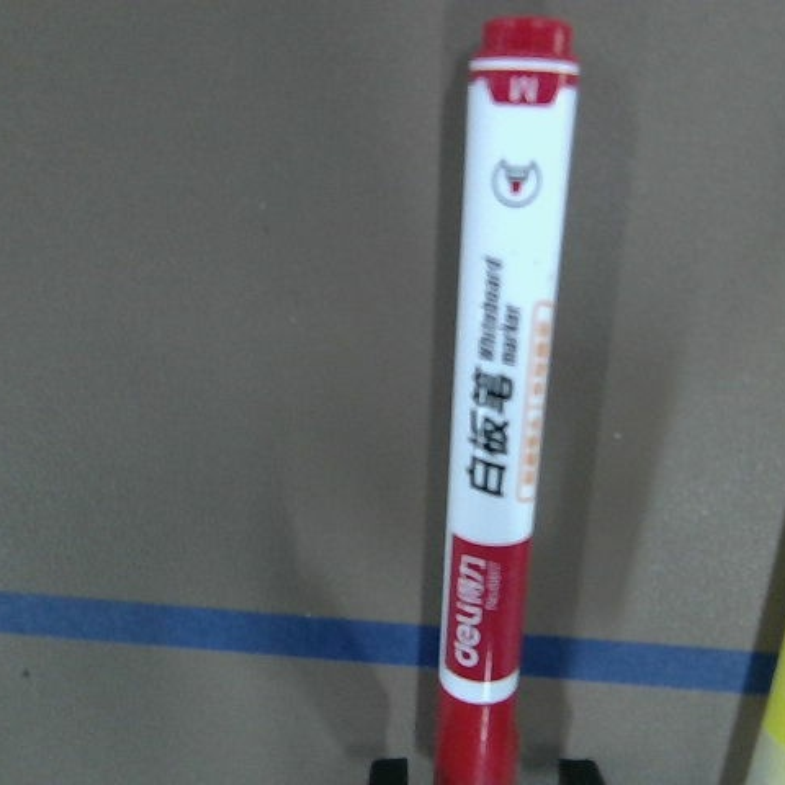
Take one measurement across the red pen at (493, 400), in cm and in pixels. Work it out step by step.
Real size ≈ 1.5 cm
Edge pixels: (454, 398), (545, 404)
Size in pixels = sqrt((545 - 454)^2 + (404 - 398)^2) = 91 px
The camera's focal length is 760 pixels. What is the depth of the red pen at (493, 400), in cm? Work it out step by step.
Distance = focal length * real size / size in pixels = 760 * 1.5 / 91 = 12.5 cm
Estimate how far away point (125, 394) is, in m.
0.138
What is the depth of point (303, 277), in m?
0.129
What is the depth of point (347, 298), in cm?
13.0
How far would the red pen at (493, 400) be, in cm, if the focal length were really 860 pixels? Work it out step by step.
Distance = focal length * real size / size in pixels = 860 * 1.5 / 91 = 14.2 cm
